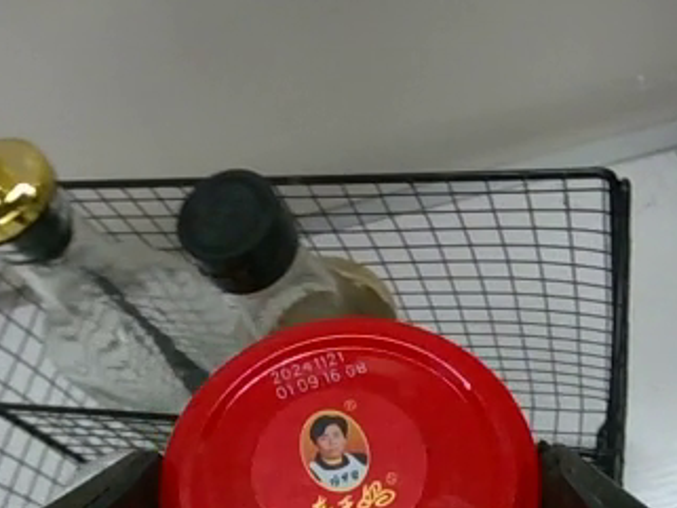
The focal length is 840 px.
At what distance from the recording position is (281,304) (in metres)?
0.264

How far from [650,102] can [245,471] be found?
0.511m

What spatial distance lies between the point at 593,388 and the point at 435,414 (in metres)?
0.373

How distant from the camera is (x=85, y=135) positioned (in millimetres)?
550

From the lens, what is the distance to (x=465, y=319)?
0.518 m

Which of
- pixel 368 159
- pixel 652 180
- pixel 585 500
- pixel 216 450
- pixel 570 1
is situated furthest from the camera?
pixel 368 159

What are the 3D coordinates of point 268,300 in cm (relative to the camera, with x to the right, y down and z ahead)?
(-2.1, 1.5, 25.9)

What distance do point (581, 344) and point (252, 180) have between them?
310 millimetres

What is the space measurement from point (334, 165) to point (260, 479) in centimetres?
47.2

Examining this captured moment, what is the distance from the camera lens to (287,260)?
25.0 cm

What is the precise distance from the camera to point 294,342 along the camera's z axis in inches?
5.64

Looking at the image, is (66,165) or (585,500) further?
(66,165)

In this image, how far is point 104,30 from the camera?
1.613 feet

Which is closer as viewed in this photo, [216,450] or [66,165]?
[216,450]

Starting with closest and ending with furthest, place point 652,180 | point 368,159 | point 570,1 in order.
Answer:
1. point 570,1
2. point 652,180
3. point 368,159

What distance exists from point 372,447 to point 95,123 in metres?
0.456

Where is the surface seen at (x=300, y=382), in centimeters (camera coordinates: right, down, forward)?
(-0.6, 2.2, 13.8)

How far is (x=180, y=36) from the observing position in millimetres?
499

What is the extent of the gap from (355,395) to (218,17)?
393 millimetres

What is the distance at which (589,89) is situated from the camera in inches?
21.82

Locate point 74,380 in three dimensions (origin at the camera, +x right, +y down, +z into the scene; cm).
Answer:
(-9.9, 4.8, 31.6)

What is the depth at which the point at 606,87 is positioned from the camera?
0.554 m

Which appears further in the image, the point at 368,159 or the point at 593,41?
the point at 368,159
